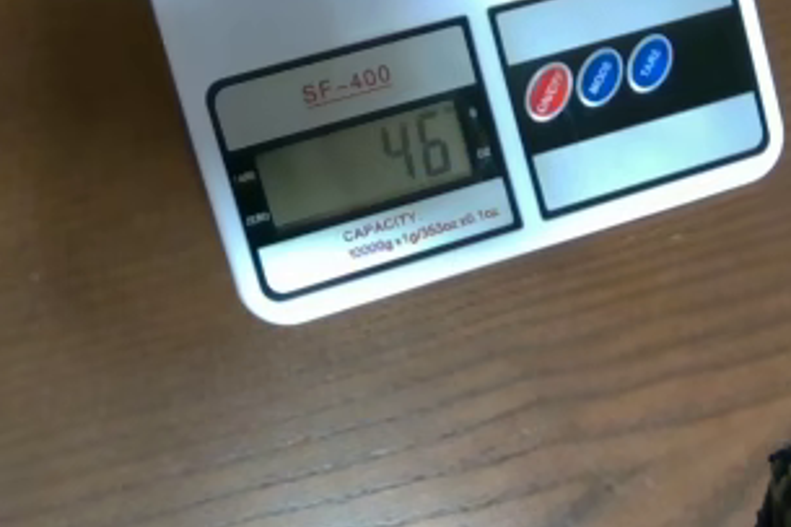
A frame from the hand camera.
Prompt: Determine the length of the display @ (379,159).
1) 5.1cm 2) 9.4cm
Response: 1

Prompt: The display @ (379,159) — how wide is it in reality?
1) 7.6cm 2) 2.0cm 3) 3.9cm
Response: 2

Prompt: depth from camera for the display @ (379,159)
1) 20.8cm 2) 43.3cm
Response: 1

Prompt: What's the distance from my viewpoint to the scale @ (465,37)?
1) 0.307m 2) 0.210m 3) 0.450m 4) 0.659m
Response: 2

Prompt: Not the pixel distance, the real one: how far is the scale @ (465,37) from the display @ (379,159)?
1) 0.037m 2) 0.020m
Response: 1

